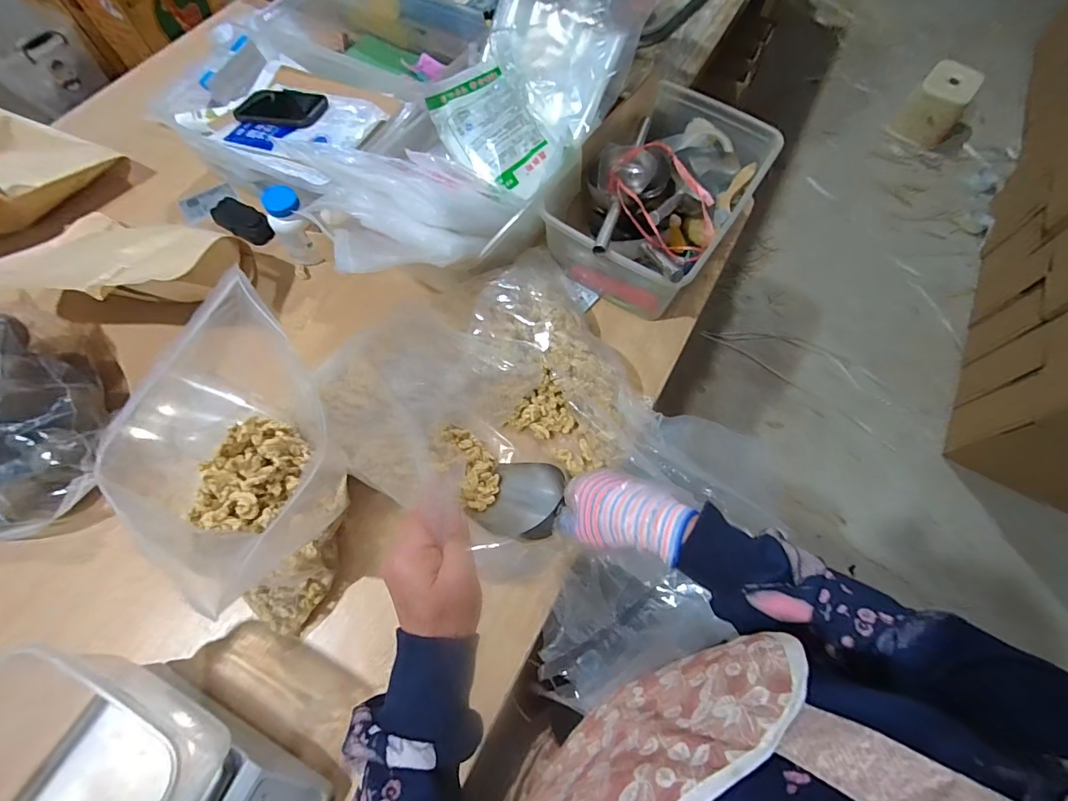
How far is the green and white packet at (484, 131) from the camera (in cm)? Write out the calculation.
Opposite edges: (448, 77), (531, 197)
Actual span: about 23.1 cm
Span in the image = sqrt((531 - 448)^2 + (197 - 77)^2) = 146 px
Focal length: about 460 px
Depth = focal length * actual span / span in the image = 460 * 23.1 / 146 = 72.8 cm
